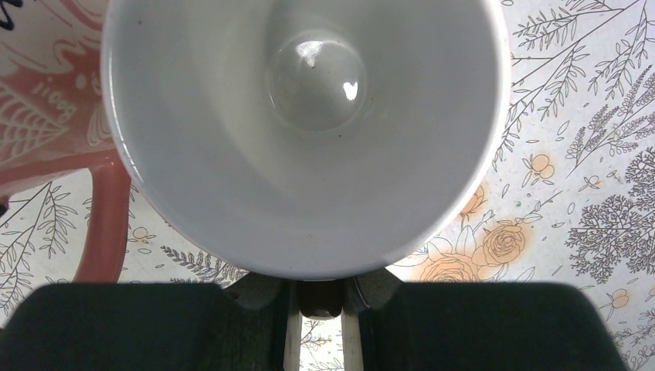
Prompt: If you had to nudge the pink mug at (55, 135) out of the gripper's reach, which direction, left or right, in the camera frame would you nudge it?
A. right
B. left
Response: B

Prompt: If the pink mug at (55, 135) were nudged slightly to the left in the image, would the gap between it and the salmon mug at (296, 107) in the photo shrink?
A. yes
B. no
Response: B

Prompt: A rope from the camera is just long enough to reach the pink mug at (55, 135). Would it reach the salmon mug at (296, 107) too?
A. yes
B. no
Response: B

